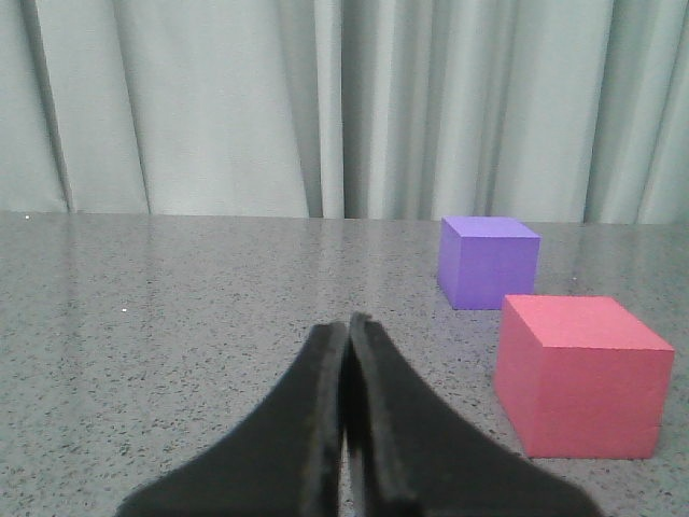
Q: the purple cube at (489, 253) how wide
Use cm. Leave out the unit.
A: 8
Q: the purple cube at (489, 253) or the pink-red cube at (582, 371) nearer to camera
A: pink-red cube
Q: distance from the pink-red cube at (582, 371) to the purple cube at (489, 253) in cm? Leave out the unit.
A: 17
